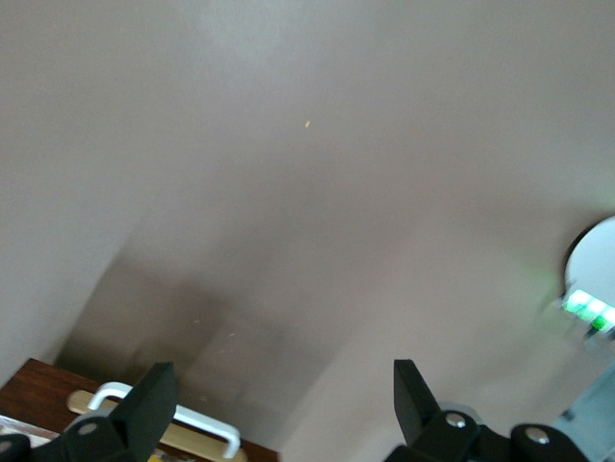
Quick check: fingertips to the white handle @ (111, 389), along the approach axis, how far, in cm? 20.7 cm
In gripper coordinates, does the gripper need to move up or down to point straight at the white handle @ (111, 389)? Down
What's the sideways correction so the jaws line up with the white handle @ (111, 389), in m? Left by 0.193 m
